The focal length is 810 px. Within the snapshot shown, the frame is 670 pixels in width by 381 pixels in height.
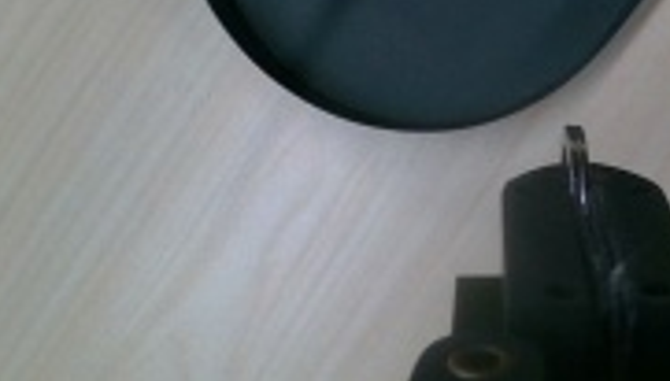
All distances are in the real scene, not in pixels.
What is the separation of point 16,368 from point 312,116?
0.487ft

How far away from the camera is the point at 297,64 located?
11.35 inches

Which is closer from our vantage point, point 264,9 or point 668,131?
point 668,131

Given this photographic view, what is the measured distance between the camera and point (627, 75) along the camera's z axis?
264mm

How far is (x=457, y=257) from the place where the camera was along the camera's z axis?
0.936 feet

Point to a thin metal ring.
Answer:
(575, 153)

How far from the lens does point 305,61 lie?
0.944ft

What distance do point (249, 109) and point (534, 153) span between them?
10.1 centimetres

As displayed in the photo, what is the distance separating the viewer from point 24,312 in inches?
12.82

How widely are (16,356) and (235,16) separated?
153mm

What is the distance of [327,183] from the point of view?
0.291 meters

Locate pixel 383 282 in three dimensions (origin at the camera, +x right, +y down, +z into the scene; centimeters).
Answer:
(1.8, 3.3, 29.2)

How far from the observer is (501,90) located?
0.902ft

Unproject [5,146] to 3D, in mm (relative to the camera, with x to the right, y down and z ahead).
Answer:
(-115, -16, 318)

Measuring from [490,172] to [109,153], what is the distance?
0.449ft

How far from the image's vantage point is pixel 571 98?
269 millimetres

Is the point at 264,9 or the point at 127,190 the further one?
the point at 127,190
